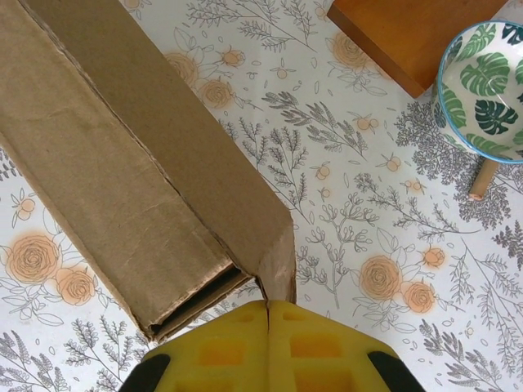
toward the cardboard at pixel column 155, row 195, the camera-relative depth direction for the box at pixel column 405, row 34: closer
Relative to the box at pixel column 405, row 34, the leaf-patterned cup at pixel column 478, row 86 is, in the camera's directions, 3 inches right, 2 inches down and 0 inches forward.
Decreasing the gripper's distance from the cardboard at pixel column 155, row 195 requires a lateral move to the left.
The vertical direction in the image that takes the gripper away from the cardboard at pixel column 155, row 195 is down.
